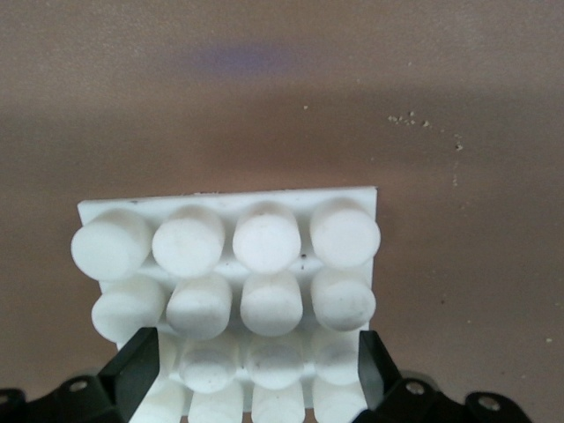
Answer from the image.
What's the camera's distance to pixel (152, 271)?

0.158 m

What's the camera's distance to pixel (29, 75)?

0.129 m

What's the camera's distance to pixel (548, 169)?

0.151 m

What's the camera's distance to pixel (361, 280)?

0.149 m

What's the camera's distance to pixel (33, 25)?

0.123 m

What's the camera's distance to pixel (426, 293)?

0.173 m

